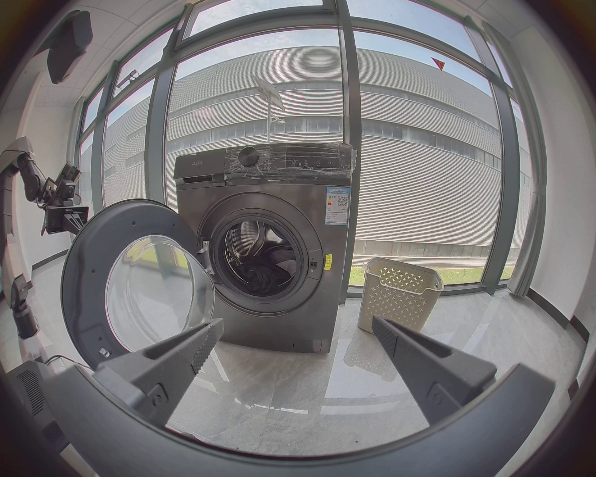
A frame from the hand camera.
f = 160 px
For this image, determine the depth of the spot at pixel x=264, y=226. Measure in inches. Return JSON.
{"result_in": 21.1}
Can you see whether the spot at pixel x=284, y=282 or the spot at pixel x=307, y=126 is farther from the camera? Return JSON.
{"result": "spot at pixel x=307, y=126"}
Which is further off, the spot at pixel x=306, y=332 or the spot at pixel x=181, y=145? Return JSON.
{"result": "spot at pixel x=181, y=145"}
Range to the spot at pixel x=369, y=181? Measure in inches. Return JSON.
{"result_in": 36.3}
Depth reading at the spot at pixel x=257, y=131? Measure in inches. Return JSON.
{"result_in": 36.9}
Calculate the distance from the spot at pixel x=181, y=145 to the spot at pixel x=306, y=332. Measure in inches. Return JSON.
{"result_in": 60.7}
